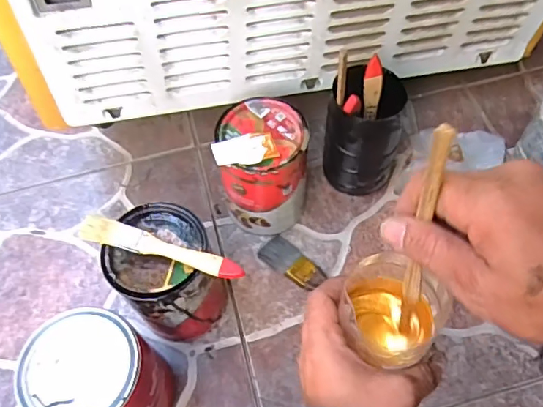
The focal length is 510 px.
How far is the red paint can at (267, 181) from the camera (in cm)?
59.2
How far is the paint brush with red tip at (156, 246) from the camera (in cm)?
46.6
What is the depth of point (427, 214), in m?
0.280
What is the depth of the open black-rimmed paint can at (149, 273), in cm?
53.1
